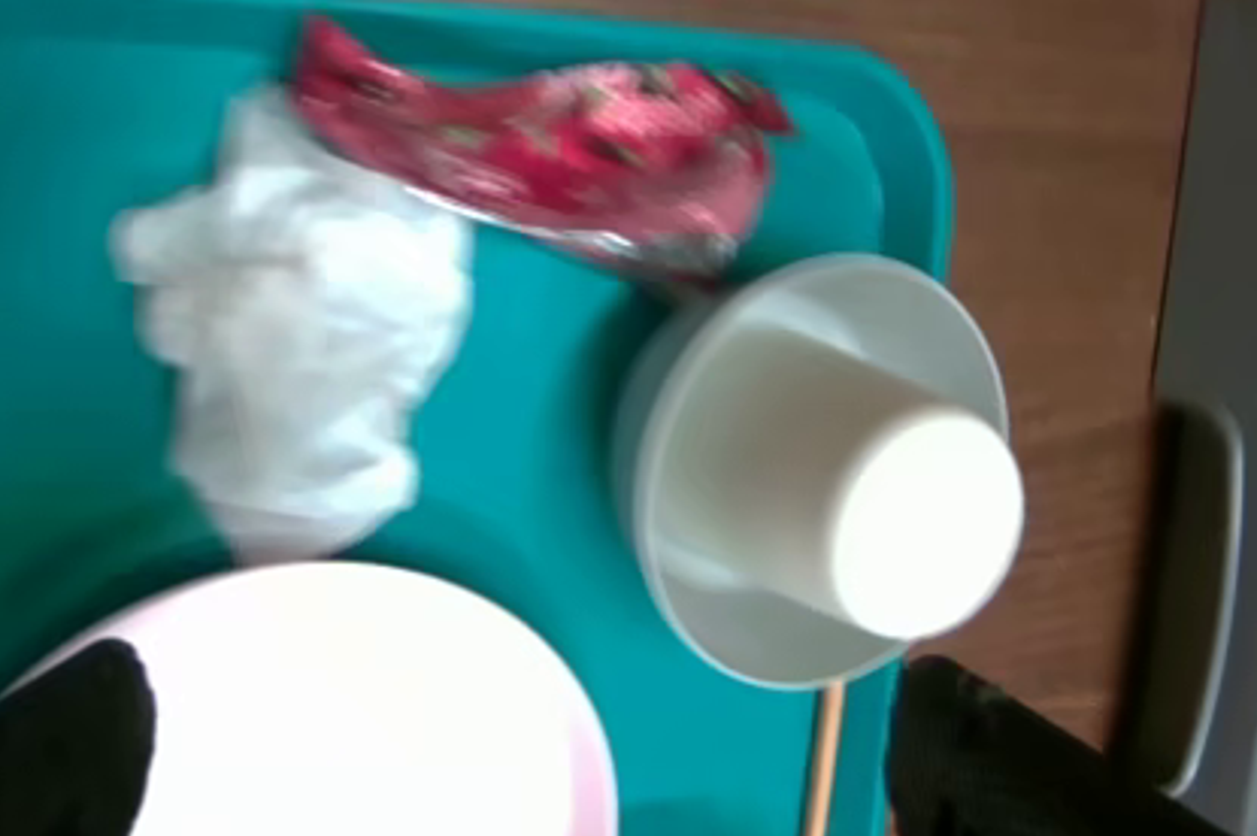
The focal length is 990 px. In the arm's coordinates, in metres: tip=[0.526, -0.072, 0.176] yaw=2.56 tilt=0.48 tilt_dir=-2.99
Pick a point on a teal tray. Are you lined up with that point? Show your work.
Teal tray: at (25, 89)
Going straight down, the gripper lands at: (288, 395)
Offset right in the image: about -0.056 m
Offset up in the image: about 0.072 m
Image right, in the arm's axes = (cos(yaw), sin(yaw)) = (cos(2.56), sin(2.56)) = (-0.836, 0.549)
Image up, in the arm's axes = (-sin(yaw), cos(yaw)) = (-0.549, -0.836)
Move = offset right * image right + offset up * image up = -0.056 * (-0.836, 0.549) + 0.072 * (-0.549, -0.836) = (0.007, -0.091) m
Target = tip + move = (0.526, -0.072) + (0.007, -0.091) = (0.533, -0.163) m
Distance to move = sqrt(0.007^2 + (-0.091)^2) = 0.091 m
Lined up (within 0.02 m)? 0.091 >= 0.02, so no
